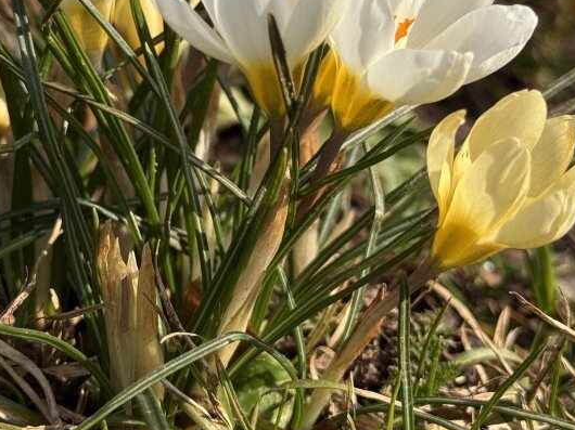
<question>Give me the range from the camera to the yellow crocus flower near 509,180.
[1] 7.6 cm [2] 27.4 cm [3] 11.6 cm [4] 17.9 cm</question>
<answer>[2] 27.4 cm</answer>
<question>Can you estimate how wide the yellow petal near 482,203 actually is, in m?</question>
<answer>0.011 m</answer>
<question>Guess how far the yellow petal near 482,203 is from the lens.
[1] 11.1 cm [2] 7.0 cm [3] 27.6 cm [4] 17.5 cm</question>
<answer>[3] 27.6 cm</answer>
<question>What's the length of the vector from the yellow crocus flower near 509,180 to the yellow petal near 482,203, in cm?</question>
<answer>0.6 cm</answer>
